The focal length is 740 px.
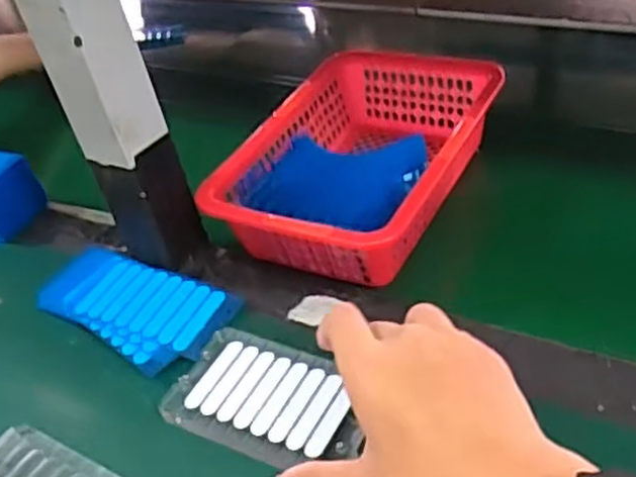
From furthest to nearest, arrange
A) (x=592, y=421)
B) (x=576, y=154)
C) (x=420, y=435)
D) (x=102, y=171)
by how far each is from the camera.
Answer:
(x=576, y=154) → (x=102, y=171) → (x=592, y=421) → (x=420, y=435)

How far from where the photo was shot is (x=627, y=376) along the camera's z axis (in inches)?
16.00

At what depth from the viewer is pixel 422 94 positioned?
2.054 ft

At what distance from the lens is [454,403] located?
0.316 metres

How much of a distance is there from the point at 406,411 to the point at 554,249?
28.3cm

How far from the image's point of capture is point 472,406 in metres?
0.314

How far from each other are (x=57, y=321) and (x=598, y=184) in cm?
40.6

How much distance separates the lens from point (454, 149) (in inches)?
19.79

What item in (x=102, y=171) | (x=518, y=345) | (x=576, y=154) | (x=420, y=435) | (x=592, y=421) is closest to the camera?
(x=420, y=435)

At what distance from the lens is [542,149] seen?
1.928ft

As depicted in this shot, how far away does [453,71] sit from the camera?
23.72 inches

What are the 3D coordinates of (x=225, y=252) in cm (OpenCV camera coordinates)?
(-6.7, 1.0, 54.9)

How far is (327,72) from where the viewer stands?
62.0 centimetres

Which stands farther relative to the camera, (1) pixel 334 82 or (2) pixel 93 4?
(1) pixel 334 82

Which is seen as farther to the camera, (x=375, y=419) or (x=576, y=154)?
(x=576, y=154)

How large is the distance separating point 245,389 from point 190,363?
47 mm

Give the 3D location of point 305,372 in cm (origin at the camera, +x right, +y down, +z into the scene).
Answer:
(-0.7, 7.9, 43.7)

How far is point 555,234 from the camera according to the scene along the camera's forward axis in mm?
557

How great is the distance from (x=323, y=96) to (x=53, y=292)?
26.2 centimetres

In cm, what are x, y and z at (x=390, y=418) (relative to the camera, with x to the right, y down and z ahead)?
(3.2, 7.8, 32.1)

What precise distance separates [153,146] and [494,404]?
0.284m

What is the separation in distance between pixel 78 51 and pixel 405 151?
0.227 metres
